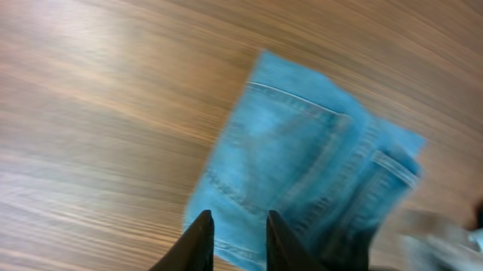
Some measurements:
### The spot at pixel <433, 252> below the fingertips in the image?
yes

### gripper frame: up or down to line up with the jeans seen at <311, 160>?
down

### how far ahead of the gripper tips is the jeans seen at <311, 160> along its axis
approximately 21.1 centimetres

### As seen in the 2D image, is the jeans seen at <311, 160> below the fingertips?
no

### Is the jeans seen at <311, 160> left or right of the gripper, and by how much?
right by 9.3 centimetres

